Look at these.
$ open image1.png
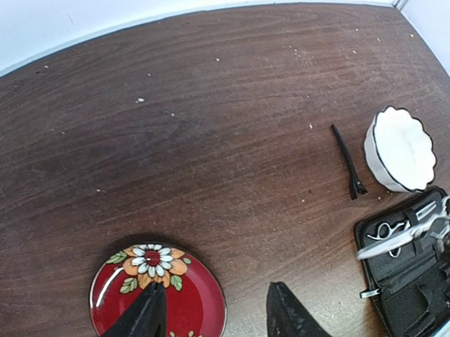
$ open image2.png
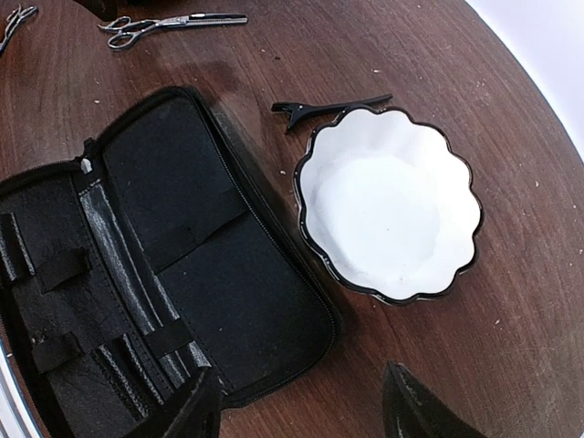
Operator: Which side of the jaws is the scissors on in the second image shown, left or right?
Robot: left
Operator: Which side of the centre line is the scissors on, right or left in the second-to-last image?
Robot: right
